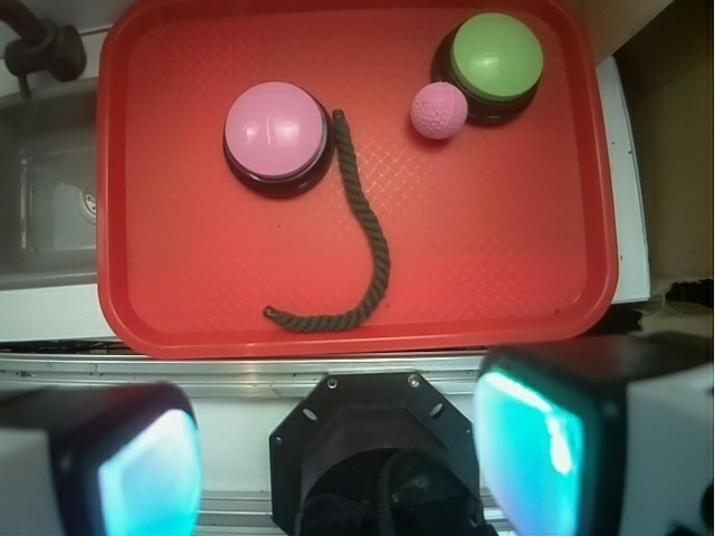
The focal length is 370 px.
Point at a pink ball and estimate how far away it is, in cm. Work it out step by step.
Position in the image: (438, 109)
Edges: (439, 82), (439, 140)
Apparent size = 140 - 82 = 58 px
True size ≈ 4.3 cm
Depth = focal length × true size / apparent size = 370 × 4.3 / 58 = 27.4 cm
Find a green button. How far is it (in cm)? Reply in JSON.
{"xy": [497, 57], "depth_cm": 27.0}
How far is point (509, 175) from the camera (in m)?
0.303
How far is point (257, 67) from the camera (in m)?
0.307
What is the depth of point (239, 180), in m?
0.302
